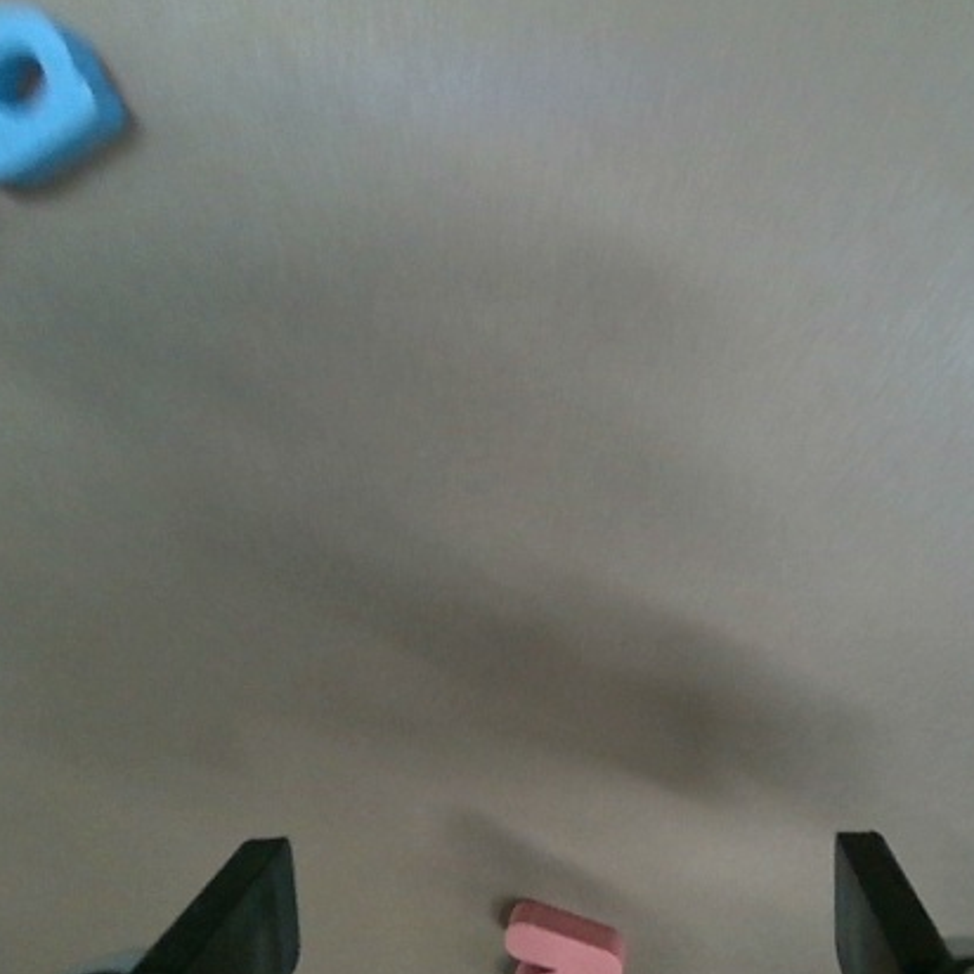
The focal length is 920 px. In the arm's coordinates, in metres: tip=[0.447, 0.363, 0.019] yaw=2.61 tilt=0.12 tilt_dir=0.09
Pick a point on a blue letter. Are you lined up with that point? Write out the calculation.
Blue letter: pixel (20, 91)
Going straight down, the gripper lands at: (584, 784)
Gap right in the picture ≈ -0.102 m
Gap up in the picture ≈ 0.135 m
Picture right, in the arm's axes = (cos(yaw), sin(yaw)) = (cos(2.61), sin(2.61)) = (-0.862, 0.507)
Picture up, in the arm's axes = (-sin(yaw), cos(yaw)) = (-0.507, -0.862)
Move = gap right × picture right + gap up × picture up = -0.102 × (-0.862, 0.507) + 0.135 × (-0.507, -0.862) = (0.019, -0.168) m
Target = tip + move = (0.447, 0.363) + (0.019, -0.168) = (0.466, 0.195) m
Distance to move = √(0.019² + (-0.168)²) = 0.169 m
Lined up (within 0.02 m)? 0.169 ≥ 0.02, so no
